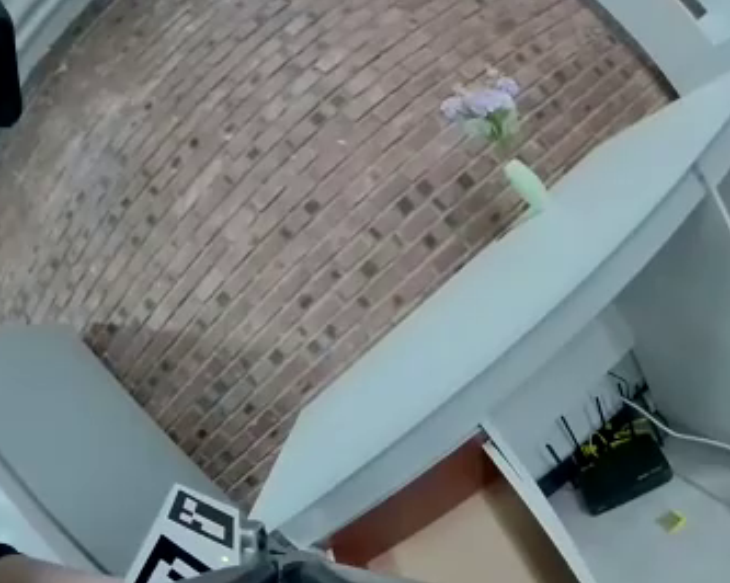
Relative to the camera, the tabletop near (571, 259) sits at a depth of 43 cm.
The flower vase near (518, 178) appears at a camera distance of 83 cm.
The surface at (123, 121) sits 101 cm from the camera.
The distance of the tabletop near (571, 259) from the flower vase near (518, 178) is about 47 cm.
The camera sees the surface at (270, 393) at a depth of 99 cm.
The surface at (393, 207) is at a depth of 105 cm.
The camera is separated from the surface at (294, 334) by 101 cm.
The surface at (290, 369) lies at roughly 100 cm from the camera.
